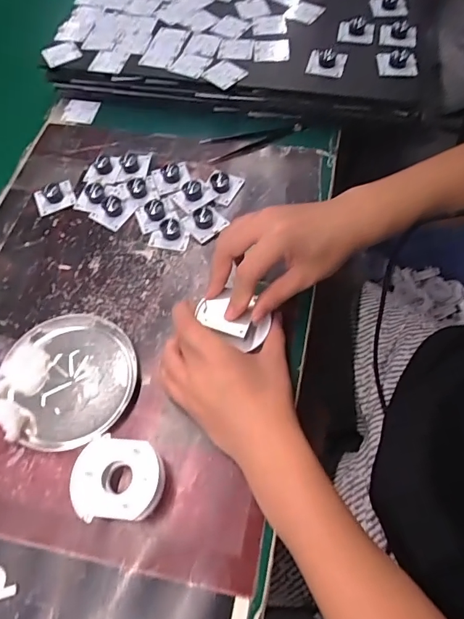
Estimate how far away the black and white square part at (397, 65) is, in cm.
55.1
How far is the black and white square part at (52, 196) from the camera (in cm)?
53.2
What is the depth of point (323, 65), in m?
0.552
